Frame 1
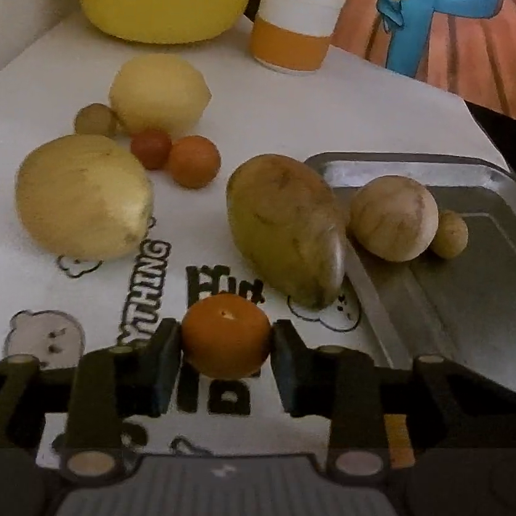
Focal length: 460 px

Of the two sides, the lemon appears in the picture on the left.
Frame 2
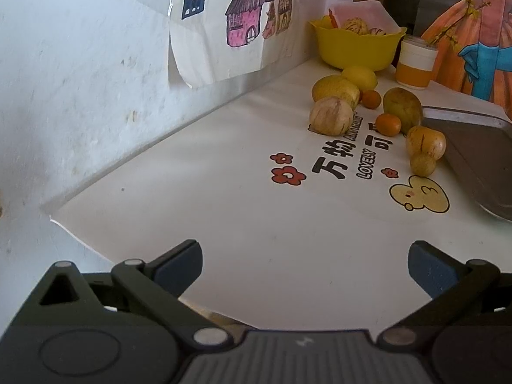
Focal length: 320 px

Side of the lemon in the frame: right.
